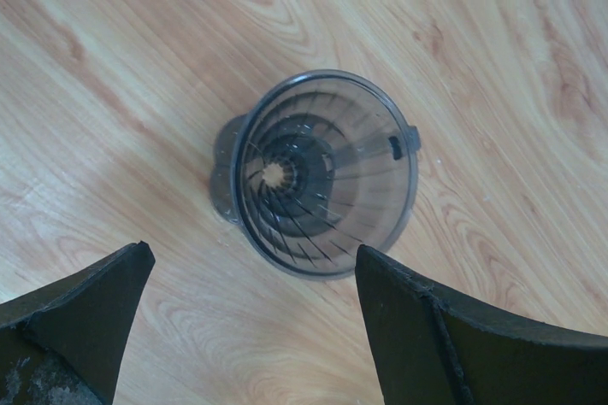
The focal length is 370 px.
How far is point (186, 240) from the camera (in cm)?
24.8
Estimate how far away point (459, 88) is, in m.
0.310
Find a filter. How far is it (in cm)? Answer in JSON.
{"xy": [314, 175], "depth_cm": 25.0}
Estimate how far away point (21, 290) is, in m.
0.219
